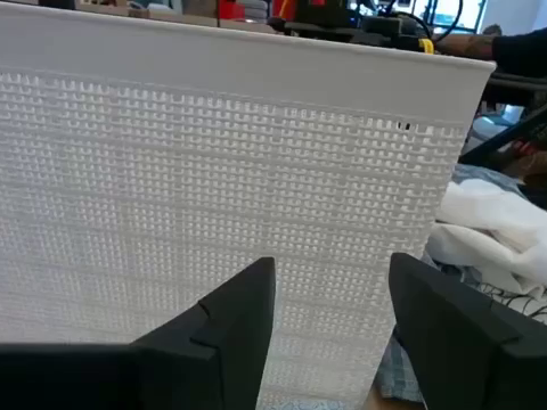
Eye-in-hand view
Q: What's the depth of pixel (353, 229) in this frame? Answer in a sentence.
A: Pixel (353, 229) appears at a camera distance of 165 mm.
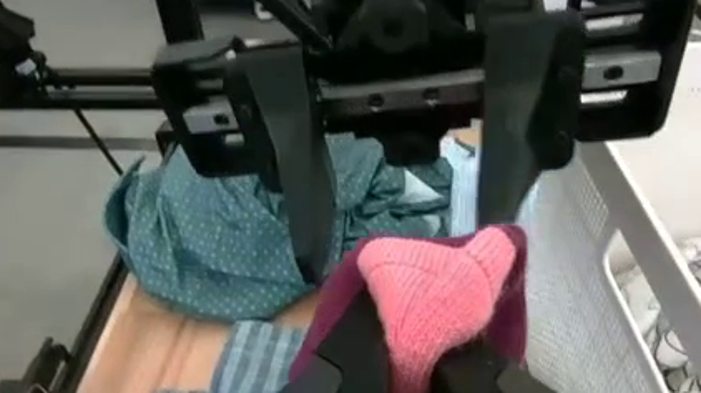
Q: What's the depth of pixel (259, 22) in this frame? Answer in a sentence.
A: Pixel (259, 22) appears at a camera distance of 2462 mm.
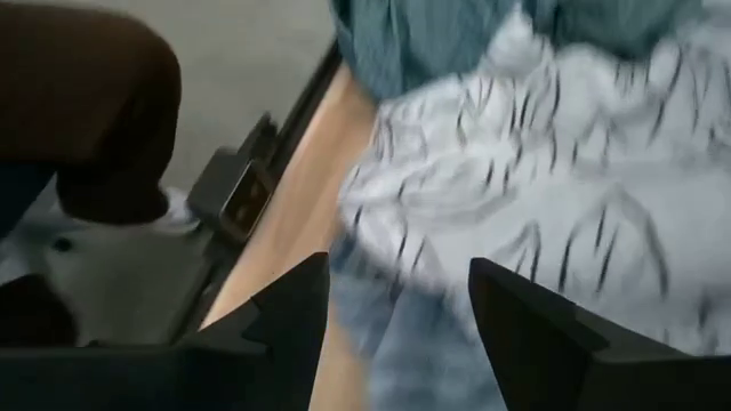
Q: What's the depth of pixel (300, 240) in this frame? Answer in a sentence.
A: Pixel (300, 240) appears at a camera distance of 264 mm.
